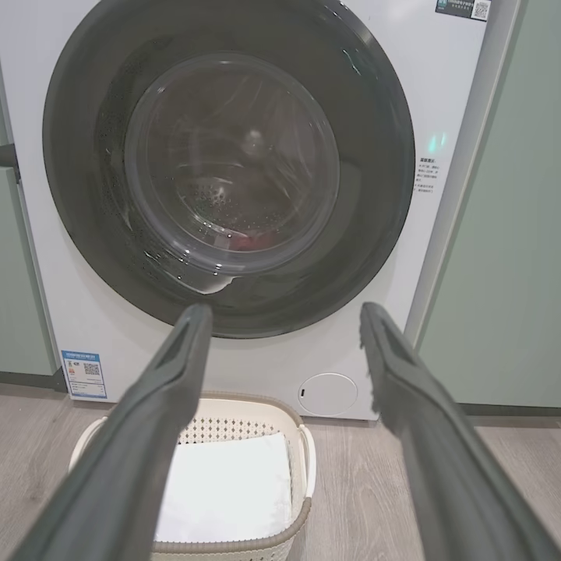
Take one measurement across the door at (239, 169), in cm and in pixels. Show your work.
Physical size ~ 48.9 cm
Edges: (47, 169), (414, 169)
Size in the image = 414 - 47 = 367 px
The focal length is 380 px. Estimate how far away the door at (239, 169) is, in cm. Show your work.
Distance = focal length * physical size / size in the image = 380 * 48.9 / 367 = 50.6 cm
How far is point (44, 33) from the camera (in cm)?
45.5
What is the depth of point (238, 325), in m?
0.614
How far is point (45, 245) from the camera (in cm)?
58.8
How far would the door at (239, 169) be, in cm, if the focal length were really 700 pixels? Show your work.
Distance = focal length * physical size / size in the image = 700 * 48.9 / 367 = 93.3 cm
